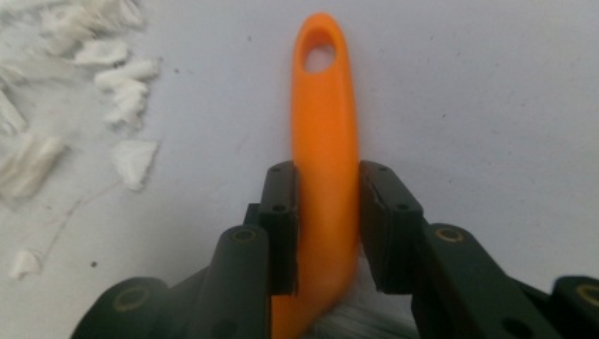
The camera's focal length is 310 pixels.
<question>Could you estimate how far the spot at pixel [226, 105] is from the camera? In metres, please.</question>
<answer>About 0.132 m from the camera.</answer>
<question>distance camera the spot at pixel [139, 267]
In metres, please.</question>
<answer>Maybe 0.115 m.</answer>
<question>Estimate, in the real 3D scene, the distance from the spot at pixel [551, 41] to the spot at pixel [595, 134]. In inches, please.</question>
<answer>Roughly 1.7 in in a straight line.</answer>
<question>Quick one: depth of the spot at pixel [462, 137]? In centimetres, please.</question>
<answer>12.1 cm from the camera.</answer>
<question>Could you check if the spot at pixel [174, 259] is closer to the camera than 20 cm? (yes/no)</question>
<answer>Yes</answer>
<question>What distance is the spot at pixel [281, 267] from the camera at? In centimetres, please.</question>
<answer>Maybe 7.3 cm.</answer>
